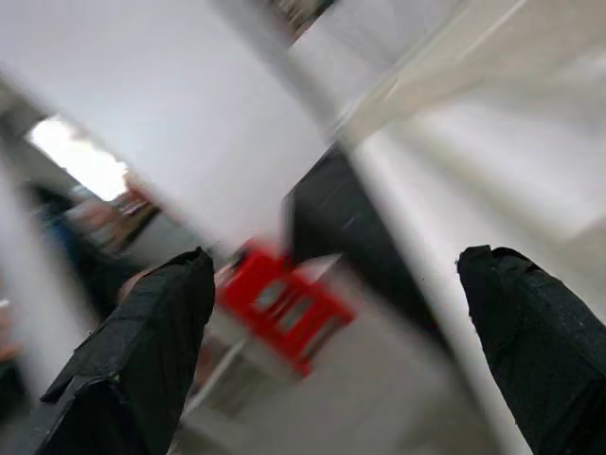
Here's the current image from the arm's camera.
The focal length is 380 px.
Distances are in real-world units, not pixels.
- Please give distance of the point at (576, 359) from the point at (564, 295). No need to be exact.
- 15 mm.
- What's the as-the-crow-flies distance from the point at (153, 367) to the point at (567, 340)? No need to be exact.
- 71 mm.
- Camera-to-point at (526, 406) range? No need to be exact.
- 75 mm.
- Camera-to-point at (471, 309) range? No need to be exact.
- 100 mm.
